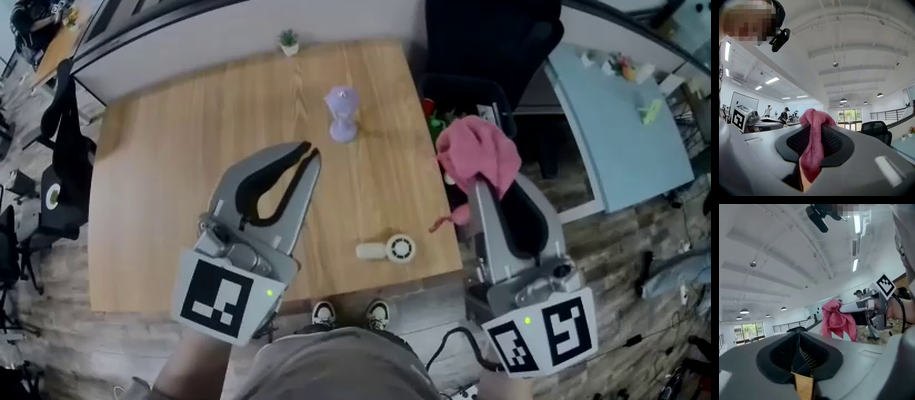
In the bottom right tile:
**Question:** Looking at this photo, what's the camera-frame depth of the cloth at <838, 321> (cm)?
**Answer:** 22

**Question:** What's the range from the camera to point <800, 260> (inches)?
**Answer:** 109

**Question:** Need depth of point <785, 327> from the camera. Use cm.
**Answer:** 577

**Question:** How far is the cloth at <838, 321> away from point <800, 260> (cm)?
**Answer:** 331

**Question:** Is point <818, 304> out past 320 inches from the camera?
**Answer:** Nope

